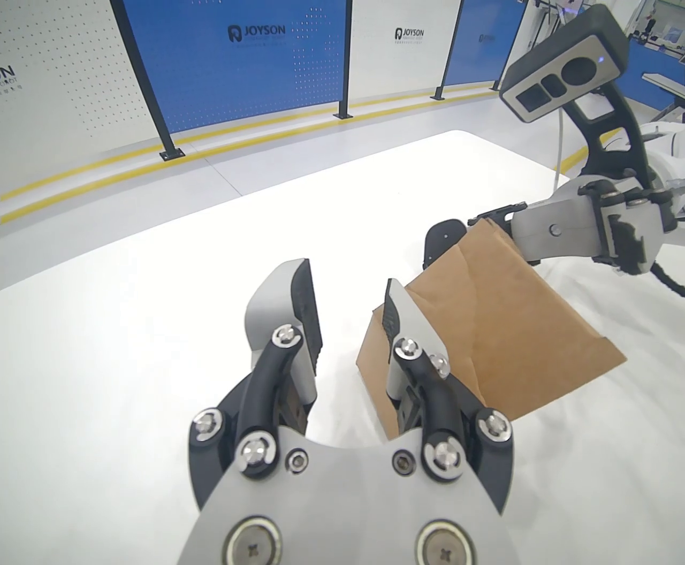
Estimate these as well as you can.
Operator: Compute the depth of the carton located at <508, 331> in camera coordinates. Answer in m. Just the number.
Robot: 0.105
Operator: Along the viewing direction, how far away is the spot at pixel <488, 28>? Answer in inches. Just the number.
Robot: 106.0
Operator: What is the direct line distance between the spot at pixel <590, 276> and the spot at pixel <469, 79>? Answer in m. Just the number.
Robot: 3.955
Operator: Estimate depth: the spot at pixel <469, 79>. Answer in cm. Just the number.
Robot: 308.9
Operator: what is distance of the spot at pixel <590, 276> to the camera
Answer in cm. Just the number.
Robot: 32.0
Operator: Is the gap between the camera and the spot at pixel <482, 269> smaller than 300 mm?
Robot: yes
